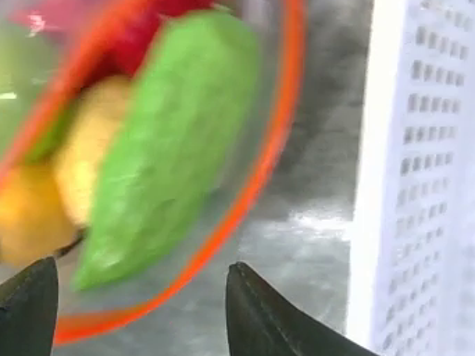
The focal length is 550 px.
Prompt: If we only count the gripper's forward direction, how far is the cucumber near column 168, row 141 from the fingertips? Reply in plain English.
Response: The cucumber near column 168, row 141 lies ahead of the gripper tips, along the gripper axis, by 7.2 cm.

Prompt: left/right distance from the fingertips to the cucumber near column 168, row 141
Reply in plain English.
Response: Lining my fingers up with the cucumber near column 168, row 141 takes a sideways move of 0.9 cm right.

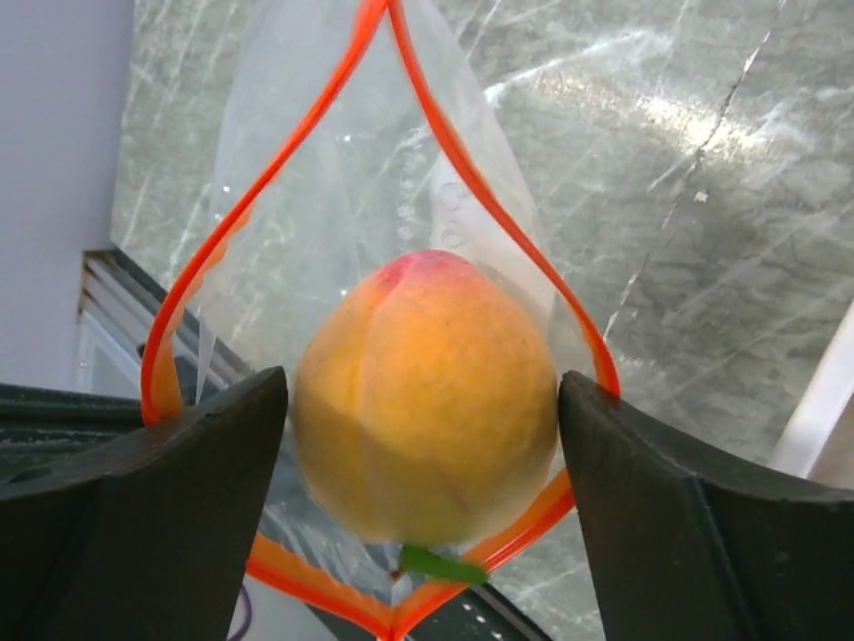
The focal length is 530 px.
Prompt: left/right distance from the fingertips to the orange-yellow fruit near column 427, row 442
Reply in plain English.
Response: Lining my fingers up with the orange-yellow fruit near column 427, row 442 takes a sideways move of 0.3 cm right.

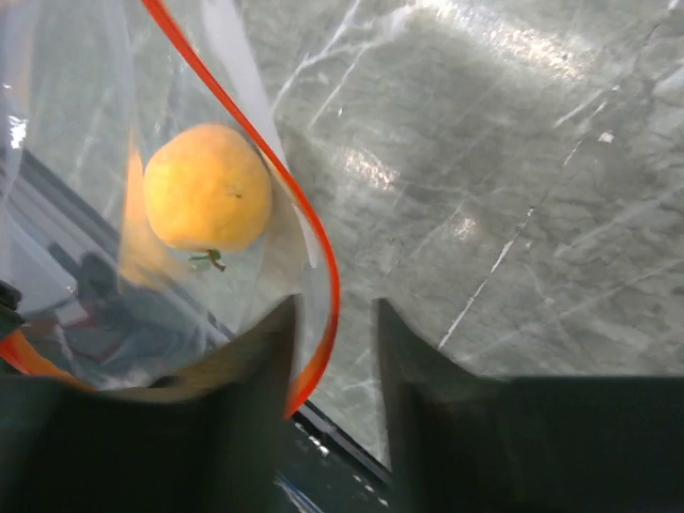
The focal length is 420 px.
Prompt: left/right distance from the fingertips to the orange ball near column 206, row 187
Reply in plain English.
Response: Lining my fingers up with the orange ball near column 206, row 187 takes a sideways move of 7.8 cm left.

